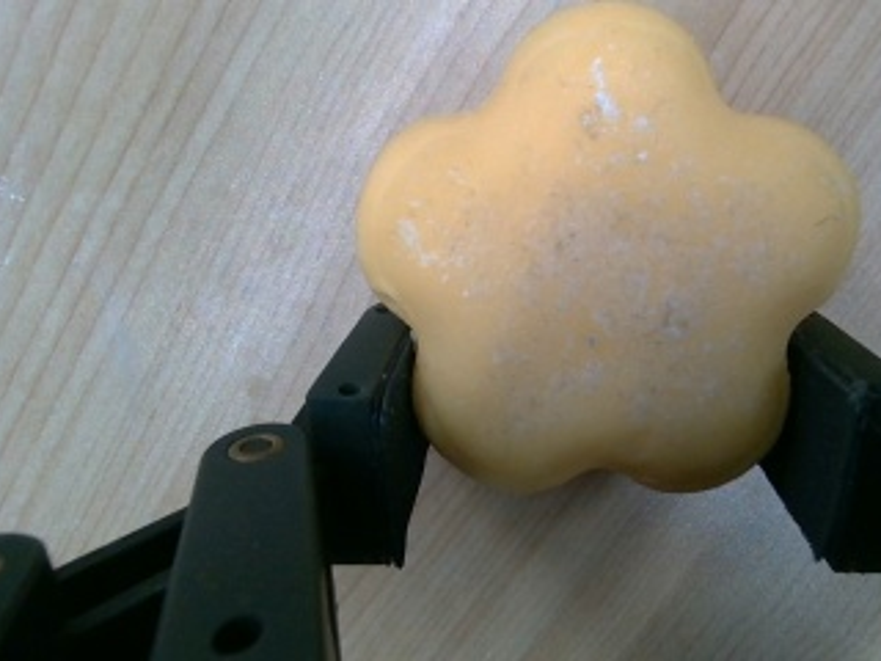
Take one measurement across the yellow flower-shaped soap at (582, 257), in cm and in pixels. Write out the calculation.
Real size ≈ 5.9 cm
Opposite edges: (417, 126), (781, 416)
Size in pixels = sqrt((781 - 417)^2 + (416 - 126)^2) = 465 px
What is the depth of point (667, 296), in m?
0.069
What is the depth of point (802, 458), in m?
0.079
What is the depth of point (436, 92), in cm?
10.0
